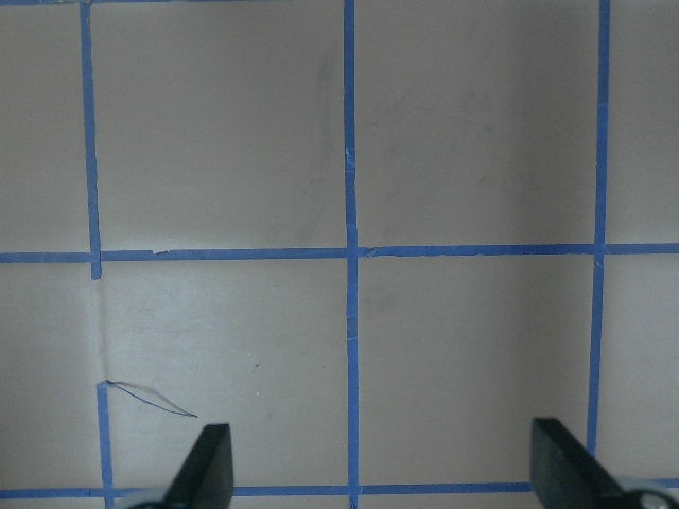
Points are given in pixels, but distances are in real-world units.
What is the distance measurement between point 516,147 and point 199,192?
0.302 m

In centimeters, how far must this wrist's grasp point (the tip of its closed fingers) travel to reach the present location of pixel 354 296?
31.9

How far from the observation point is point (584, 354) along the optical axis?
0.485m

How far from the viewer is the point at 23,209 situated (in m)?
0.469

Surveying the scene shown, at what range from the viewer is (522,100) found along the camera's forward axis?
0.462 meters

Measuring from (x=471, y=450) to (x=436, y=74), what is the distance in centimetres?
36.7

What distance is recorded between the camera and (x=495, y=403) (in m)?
0.489

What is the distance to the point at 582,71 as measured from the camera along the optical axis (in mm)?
460

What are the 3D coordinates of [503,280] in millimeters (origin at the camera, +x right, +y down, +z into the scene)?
(156, 25, 478)

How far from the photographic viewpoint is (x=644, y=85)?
461mm

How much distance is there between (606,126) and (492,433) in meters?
0.316

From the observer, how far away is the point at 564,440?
12.8cm

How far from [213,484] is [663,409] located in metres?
0.517

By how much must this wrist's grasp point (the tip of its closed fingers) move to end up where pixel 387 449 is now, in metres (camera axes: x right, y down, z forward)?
(0.034, 0.136, 0.332)

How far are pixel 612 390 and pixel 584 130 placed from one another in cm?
25.6

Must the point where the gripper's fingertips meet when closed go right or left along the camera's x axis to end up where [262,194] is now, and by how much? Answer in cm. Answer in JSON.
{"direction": "left", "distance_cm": 8.7}

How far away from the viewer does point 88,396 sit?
19.12 inches

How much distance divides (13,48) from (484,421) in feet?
1.884

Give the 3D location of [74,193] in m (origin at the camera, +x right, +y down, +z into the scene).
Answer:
(-0.254, -0.058, 0.468)

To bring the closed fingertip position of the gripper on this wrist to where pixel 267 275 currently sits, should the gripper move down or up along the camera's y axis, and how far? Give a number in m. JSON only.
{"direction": "up", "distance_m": 0.038}

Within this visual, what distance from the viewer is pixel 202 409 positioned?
488 millimetres

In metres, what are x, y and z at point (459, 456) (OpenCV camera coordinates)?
(0.118, 0.202, 0.493)
